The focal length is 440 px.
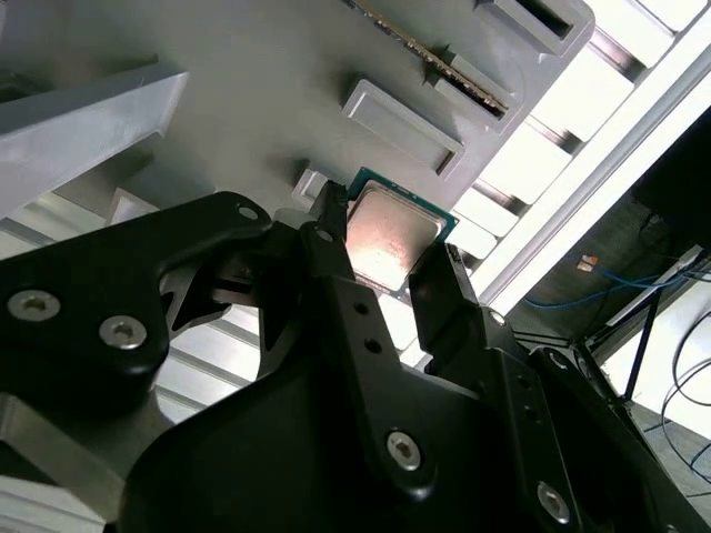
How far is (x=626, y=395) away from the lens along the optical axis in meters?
0.991

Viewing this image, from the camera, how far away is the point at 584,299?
1283 mm

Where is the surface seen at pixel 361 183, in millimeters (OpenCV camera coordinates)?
(2, -26, 141)

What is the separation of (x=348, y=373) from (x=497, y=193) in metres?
0.186

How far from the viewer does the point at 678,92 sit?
0.204m

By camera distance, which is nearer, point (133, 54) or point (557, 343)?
point (133, 54)

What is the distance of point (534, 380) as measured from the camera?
95mm

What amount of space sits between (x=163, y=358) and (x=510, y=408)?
62 mm

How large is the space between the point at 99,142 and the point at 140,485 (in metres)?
0.139

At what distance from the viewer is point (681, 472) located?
5.300 feet

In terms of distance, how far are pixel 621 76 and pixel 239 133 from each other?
0.180m

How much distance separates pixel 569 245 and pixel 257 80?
186mm

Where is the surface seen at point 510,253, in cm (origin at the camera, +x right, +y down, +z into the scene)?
(8.8, -0.6, 24.9)

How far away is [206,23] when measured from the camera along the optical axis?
0.616ft

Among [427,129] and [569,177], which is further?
[569,177]

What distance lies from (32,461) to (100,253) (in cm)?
3.3

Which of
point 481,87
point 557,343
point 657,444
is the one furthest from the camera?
point 657,444

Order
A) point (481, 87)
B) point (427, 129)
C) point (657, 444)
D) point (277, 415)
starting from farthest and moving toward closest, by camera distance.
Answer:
point (657, 444), point (427, 129), point (481, 87), point (277, 415)

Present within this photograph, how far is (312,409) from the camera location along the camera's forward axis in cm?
7.1

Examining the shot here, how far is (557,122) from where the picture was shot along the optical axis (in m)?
0.211

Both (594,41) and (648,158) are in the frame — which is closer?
(594,41)

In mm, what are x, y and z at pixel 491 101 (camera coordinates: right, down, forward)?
(55, -66, 177)

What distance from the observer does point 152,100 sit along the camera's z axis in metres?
0.181
